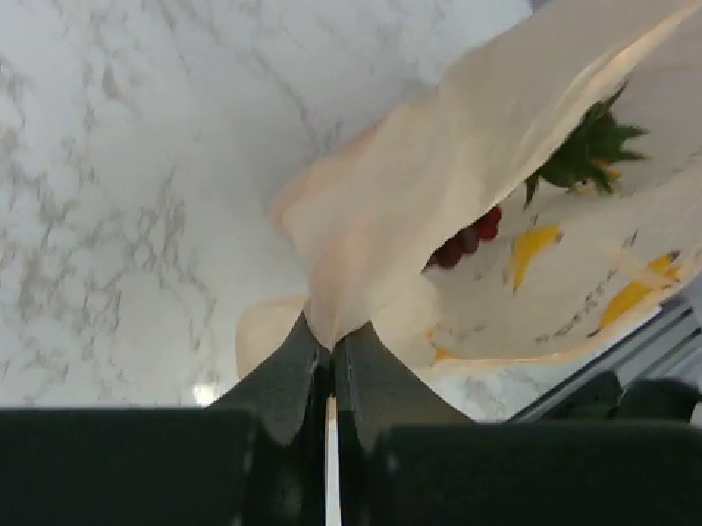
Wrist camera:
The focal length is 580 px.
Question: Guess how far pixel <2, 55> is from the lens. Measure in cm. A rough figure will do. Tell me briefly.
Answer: The range from the camera to pixel <2, 55> is 44 centimeters.

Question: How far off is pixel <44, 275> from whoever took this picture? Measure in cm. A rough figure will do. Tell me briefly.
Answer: From the viewpoint of this photo, pixel <44, 275> is 43 centimeters away.

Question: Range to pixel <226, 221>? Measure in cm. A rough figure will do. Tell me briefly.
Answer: In this image, the depth of pixel <226, 221> is roughly 51 centimeters.

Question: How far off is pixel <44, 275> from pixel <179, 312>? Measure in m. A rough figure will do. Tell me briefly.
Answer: The actual distance between pixel <179, 312> and pixel <44, 275> is close to 0.11 meters.

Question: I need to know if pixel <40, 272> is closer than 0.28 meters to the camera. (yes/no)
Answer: no

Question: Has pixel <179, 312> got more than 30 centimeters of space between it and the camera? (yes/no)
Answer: yes

